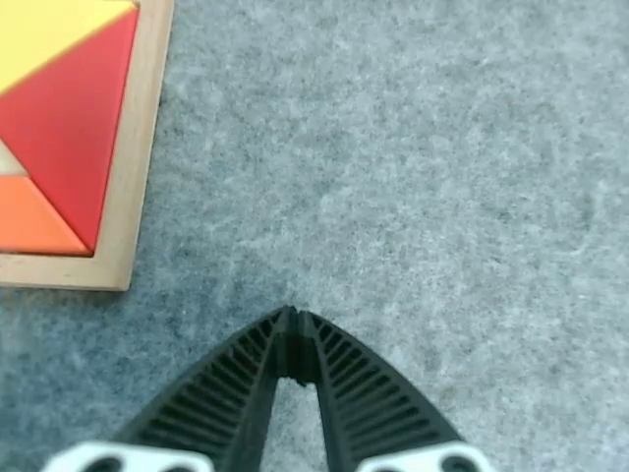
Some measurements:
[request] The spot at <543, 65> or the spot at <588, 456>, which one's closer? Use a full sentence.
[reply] When the spot at <588, 456> and the spot at <543, 65> are compared by distance to the camera, the closer is the spot at <588, 456>.
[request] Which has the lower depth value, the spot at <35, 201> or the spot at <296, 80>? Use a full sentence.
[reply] Looking at the spot at <35, 201> and the spot at <296, 80>, what sits nearer the lens is the spot at <35, 201>.
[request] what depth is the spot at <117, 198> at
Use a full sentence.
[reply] Measured from the camera, the spot at <117, 198> is 15.0 cm away.
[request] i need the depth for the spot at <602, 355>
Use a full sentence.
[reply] The spot at <602, 355> lies at roughly 14.9 cm from the camera.
